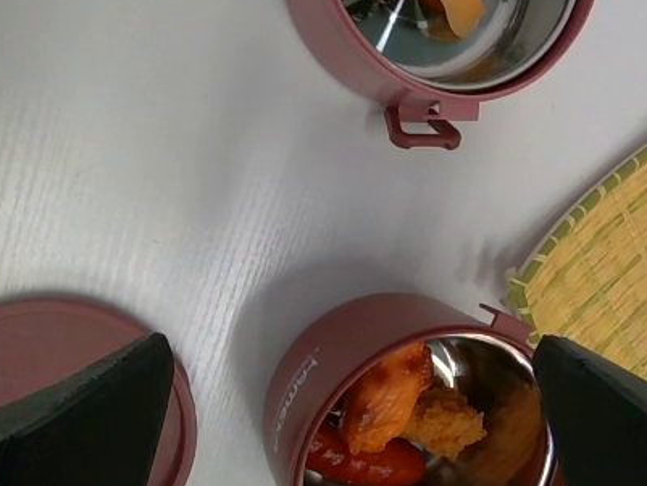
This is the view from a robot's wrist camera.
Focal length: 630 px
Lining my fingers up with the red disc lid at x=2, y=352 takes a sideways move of 17 cm to the left.
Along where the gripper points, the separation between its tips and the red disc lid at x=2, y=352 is 8 cm.
